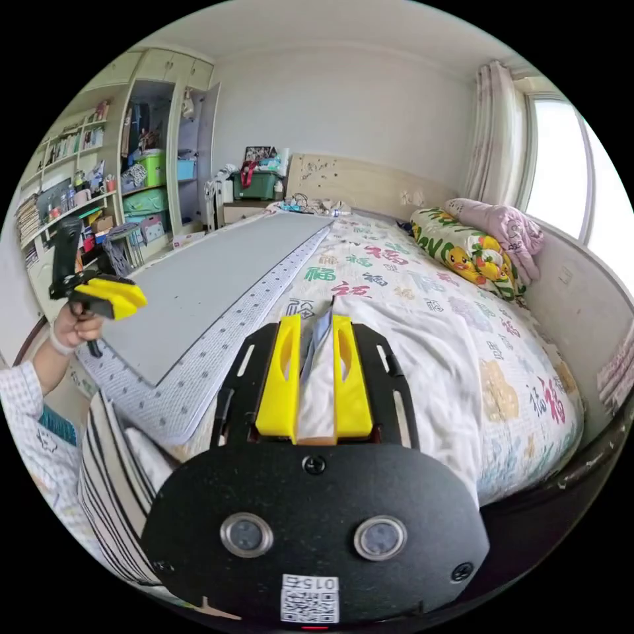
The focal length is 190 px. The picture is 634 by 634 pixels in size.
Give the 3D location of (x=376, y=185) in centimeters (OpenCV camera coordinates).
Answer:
(70.5, -163.7, 184.3)

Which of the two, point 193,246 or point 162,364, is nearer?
point 162,364

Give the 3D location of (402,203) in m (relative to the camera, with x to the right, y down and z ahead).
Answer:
(1.050, -1.465, 1.900)

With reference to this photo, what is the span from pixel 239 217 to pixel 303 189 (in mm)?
854

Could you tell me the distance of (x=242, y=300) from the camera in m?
0.424

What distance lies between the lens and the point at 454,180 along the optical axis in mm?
1575

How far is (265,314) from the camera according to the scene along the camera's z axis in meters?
0.415

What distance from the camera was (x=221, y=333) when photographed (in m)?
0.339

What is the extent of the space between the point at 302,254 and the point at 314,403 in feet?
1.952

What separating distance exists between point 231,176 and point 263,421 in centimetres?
261.6

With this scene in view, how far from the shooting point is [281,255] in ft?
2.169

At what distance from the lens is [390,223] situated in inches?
70.21

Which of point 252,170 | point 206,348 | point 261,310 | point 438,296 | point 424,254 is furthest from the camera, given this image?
point 252,170

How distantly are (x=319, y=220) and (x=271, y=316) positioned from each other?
48.22 inches

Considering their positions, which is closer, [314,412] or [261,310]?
[314,412]

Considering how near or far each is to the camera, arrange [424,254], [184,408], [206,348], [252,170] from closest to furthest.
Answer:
1. [184,408]
2. [206,348]
3. [424,254]
4. [252,170]

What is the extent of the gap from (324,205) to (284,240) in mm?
1151

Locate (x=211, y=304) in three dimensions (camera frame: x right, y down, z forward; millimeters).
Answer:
(-248, -39, 394)

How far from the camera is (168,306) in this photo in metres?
0.367

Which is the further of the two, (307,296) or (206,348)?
(307,296)

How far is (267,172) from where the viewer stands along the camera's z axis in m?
1.644

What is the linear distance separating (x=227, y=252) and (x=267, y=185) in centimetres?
173.0

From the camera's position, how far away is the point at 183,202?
207.1cm
